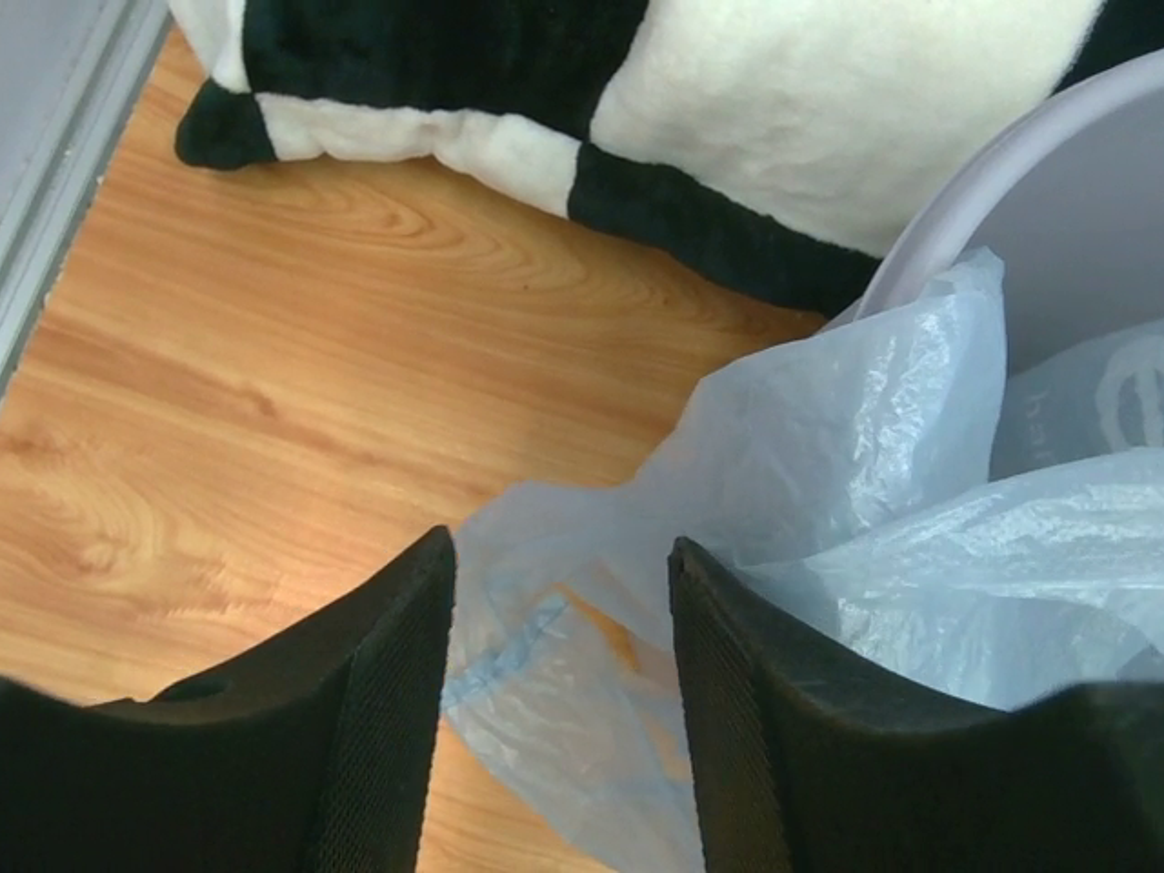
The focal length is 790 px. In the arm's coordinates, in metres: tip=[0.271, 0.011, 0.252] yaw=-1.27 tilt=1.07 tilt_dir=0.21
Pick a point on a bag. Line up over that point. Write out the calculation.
Bag: at (868, 457)
Spot straight below the gripper: (487, 571)
Error right in the image ≈ 0.042 m
Error up in the image ≈ 0.011 m
Image right, in the arm's axes = (cos(yaw), sin(yaw)) = (cos(-1.27), sin(-1.27)) = (0.296, -0.955)
Image up, in the arm's axes = (-sin(yaw), cos(yaw)) = (0.955, 0.296)
Move = error right · image right + error up · image up = 0.042 · (0.296, -0.955) + 0.011 · (0.955, 0.296) = (0.023, -0.037) m
Goal = tip + move = (0.271, 0.011) + (0.023, -0.037) = (0.294, -0.026) m
Distance to move = √(0.023² + (-0.037)²) = 0.044 m
Lined up before the move (within 0.02 m)? 0.044 ≥ 0.02, so no
